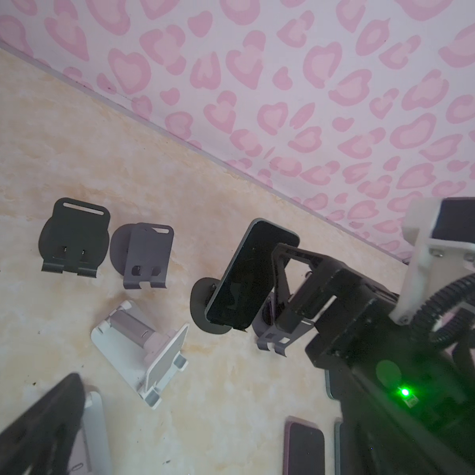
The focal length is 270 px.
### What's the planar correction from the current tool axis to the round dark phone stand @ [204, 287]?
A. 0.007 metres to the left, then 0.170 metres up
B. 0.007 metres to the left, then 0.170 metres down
B. 0.007 metres to the left, then 0.170 metres down

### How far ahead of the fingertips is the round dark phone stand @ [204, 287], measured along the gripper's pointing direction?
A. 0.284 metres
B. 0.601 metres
A. 0.284 metres

